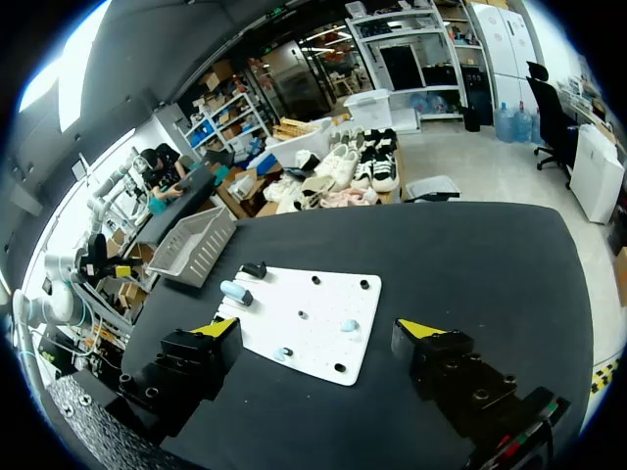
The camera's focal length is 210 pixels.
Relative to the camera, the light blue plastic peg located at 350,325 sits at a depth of 9.9 inches.
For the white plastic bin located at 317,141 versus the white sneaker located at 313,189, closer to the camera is the white sneaker.
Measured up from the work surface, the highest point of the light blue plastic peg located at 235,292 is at 2.4 inches.
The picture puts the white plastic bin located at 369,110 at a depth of 43.1 inches.
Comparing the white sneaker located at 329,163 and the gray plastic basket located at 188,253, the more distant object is the white sneaker.
